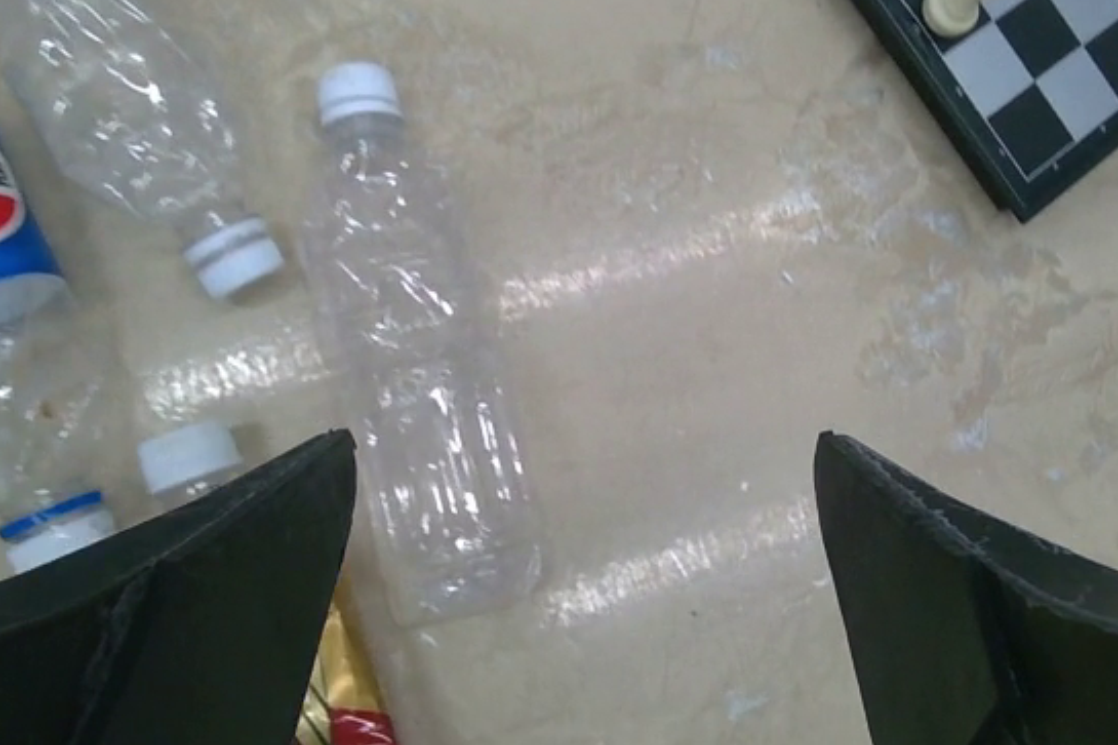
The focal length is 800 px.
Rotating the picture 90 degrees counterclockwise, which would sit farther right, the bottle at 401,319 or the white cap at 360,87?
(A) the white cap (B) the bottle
B
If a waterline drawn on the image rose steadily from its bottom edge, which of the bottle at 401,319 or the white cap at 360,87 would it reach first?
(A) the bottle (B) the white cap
A
